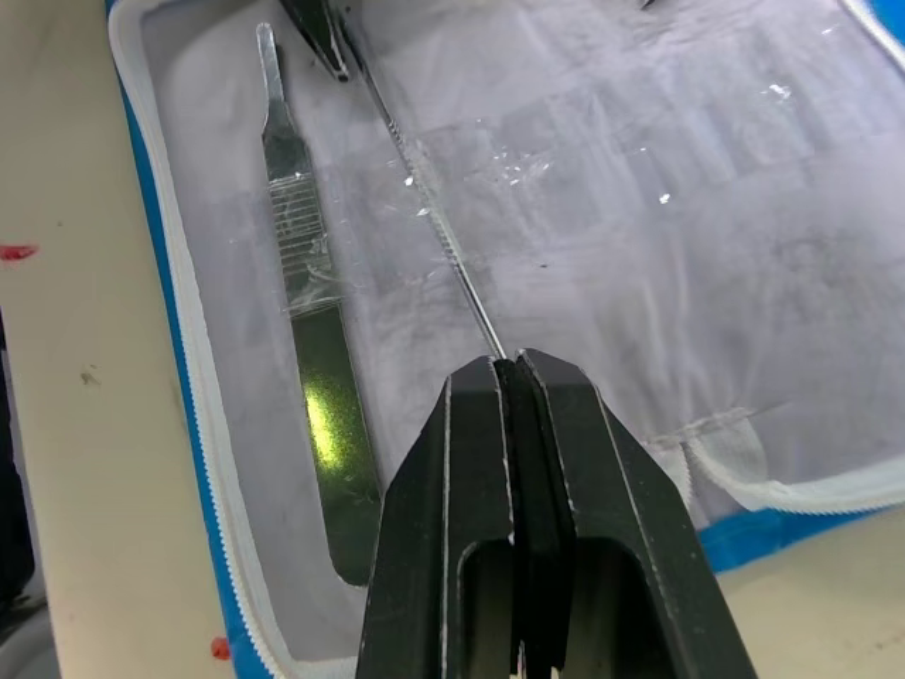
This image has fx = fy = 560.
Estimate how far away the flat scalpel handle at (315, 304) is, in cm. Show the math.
Actual size: about 1.1 cm
Edge pixels: (289, 309), (340, 300)
Size in pixels = sqrt((340 - 289)^2 + (309 - 300)^2) = 52 px
Distance = focal length * actual size / size in pixels = 560 * 1.1 / 52 = 11.8 cm
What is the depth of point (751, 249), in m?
0.115
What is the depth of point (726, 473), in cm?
10.4
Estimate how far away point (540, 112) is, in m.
0.124
